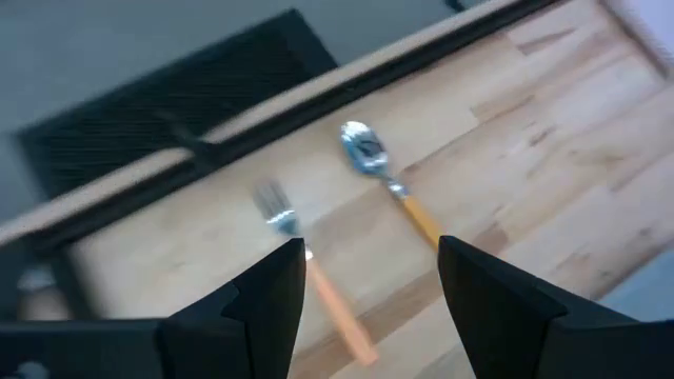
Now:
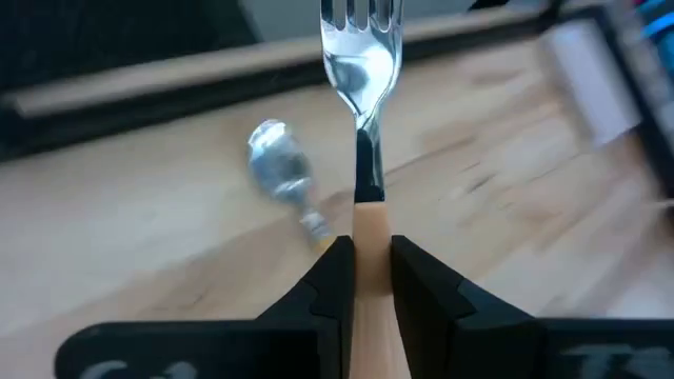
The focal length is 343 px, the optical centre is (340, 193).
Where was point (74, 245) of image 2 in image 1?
[248, 219]
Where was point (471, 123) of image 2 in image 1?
[525, 87]
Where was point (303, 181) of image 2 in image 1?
[384, 158]
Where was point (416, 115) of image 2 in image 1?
[470, 91]
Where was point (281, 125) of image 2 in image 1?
[362, 121]
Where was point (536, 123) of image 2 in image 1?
[599, 72]
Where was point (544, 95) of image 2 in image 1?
[610, 39]
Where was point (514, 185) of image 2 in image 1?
[578, 134]
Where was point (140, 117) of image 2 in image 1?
[271, 134]
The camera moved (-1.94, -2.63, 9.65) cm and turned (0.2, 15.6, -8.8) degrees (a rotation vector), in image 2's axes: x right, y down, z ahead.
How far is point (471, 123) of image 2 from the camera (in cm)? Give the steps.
In image 1: (525, 87)
Lens distortion: small
Corrected for the turn = (525, 87) rotated by (-0.2, -15.6, 8.8) degrees = (430, 119)
Shift in x = 430 − 471 = -41 px
Pixels from centre = 430 − 340 = 90 px
Depth = (focal length × move right − pixels from centre × move ahead) / shift = (343 × (-1.94) − 90 × 9.65) / (-41) = (-665.42 − 868.5) / (-41) = -1533.92 / (-41) = 37.4 cm
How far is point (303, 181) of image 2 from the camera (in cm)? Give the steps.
In image 1: (384, 158)
Lens distortion: small
Corrected for the turn = (384, 158) rotated by (-0.2, -15.6, 8.8) degrees = (295, 159)
Shift in y = 159 − 181 = -22 px
Pixels from centre = 159 − 193 = -34 px
Depth = (focal length × move down − pixels from centre × move ahead) / shift = (343 × (-2.63) − (-34) × 9.65) / (-22) = (-902.09 − (-328.1)) / (-22) = -573.99 / (-22) = 26.1 cm
